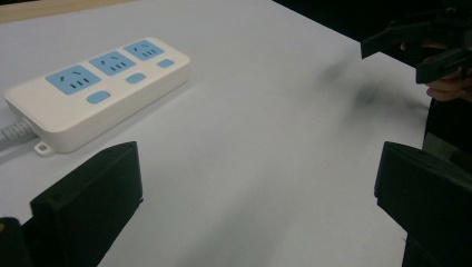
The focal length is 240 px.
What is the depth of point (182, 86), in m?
0.295
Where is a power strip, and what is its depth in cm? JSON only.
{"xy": [97, 89], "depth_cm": 22.0}
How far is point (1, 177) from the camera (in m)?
0.180
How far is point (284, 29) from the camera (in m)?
0.473
